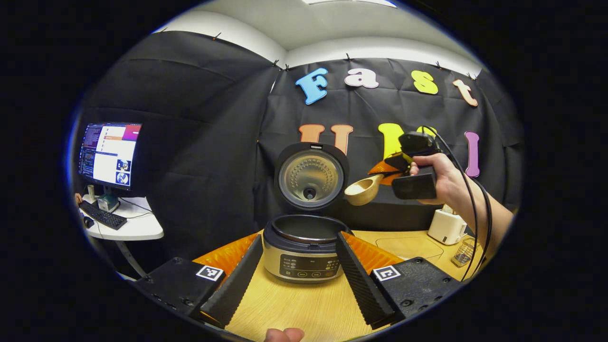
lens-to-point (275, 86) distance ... 102.2 centimeters
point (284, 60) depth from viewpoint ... 108.8 centimeters
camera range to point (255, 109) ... 90.5 centimeters
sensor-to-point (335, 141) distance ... 78.6 centimeters
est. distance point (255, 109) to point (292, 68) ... 63.2 centimeters
